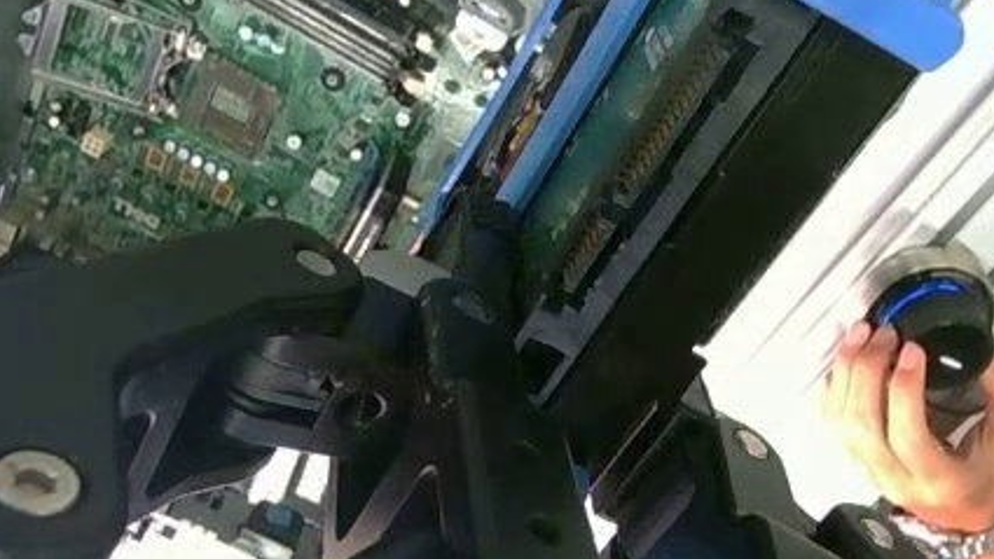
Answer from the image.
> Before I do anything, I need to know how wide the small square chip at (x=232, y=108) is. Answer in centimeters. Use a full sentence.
The small square chip at (x=232, y=108) has a width of 4.0 centimeters.
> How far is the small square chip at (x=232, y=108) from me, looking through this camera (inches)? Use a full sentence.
From where the picture was taken, the small square chip at (x=232, y=108) is about 18.1 inches away.
